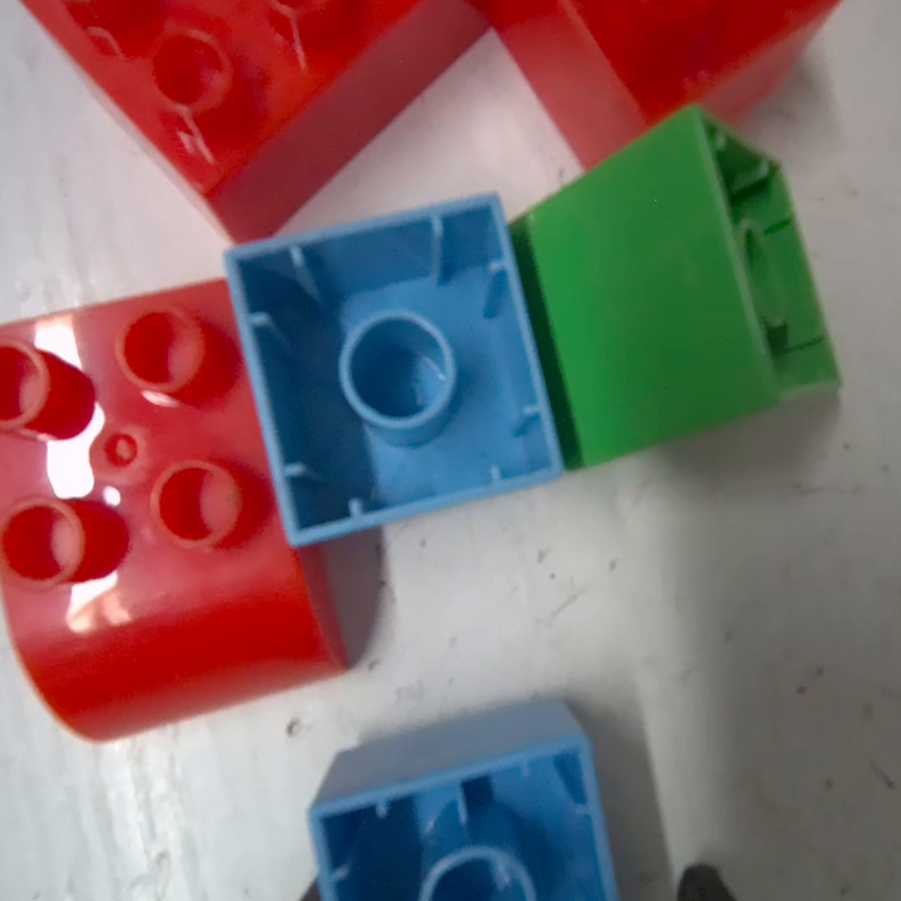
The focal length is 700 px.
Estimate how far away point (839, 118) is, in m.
0.111
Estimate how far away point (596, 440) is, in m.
0.088
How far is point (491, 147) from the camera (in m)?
0.105
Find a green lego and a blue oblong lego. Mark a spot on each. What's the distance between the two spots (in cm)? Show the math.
Green lego: pixel (660, 253), depth: about 8.0 cm
Blue oblong lego: pixel (396, 374), depth: about 8.8 cm
Gap across the image: about 3.4 cm
Depth gap = 8.8 - 8.0 = 0.8 cm
Total distance = sqrt(gap across the image^2 + depth gap^2) = sqrt(3.4^2 + 0.8^2) = 3.5 cm
